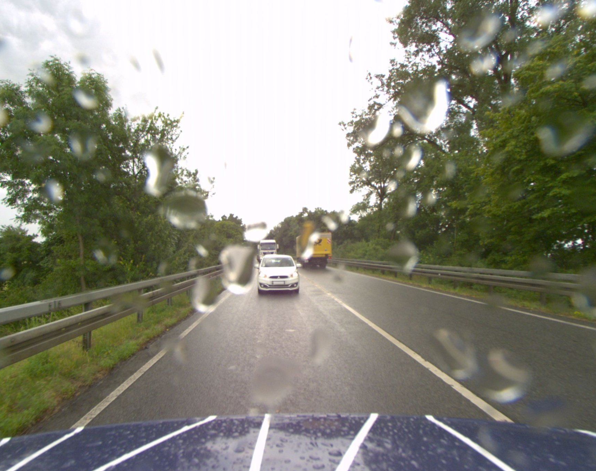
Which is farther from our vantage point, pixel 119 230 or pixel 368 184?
pixel 368 184

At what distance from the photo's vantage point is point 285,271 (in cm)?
1270

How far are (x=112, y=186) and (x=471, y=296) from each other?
13715mm

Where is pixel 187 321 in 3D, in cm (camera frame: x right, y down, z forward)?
(-276, 215, 743)

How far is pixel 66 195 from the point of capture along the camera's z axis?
35.5ft

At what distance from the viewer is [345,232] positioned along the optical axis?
175 feet

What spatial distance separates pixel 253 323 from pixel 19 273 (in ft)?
62.7

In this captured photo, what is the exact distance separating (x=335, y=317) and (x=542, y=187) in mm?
9332

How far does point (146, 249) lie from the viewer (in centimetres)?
1338

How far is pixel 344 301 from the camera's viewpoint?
10.6 metres

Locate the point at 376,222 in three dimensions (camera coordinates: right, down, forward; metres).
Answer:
(11.68, -1.79, 49.47)

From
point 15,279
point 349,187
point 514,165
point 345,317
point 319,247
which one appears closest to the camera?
point 345,317

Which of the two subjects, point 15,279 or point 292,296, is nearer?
point 292,296

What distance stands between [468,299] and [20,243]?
22455 mm

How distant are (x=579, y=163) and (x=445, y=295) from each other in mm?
5532

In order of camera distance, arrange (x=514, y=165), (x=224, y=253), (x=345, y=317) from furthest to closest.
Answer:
1. (x=224, y=253)
2. (x=514, y=165)
3. (x=345, y=317)

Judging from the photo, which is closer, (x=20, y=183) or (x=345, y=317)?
(x=345, y=317)

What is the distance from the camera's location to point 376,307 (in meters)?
9.33

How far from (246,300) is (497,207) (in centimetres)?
992

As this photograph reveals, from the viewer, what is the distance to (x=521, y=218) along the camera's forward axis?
13565 mm

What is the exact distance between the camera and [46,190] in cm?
946

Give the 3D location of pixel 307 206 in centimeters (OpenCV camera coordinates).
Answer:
(166, -566, 6483)

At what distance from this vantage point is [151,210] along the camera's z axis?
1528cm
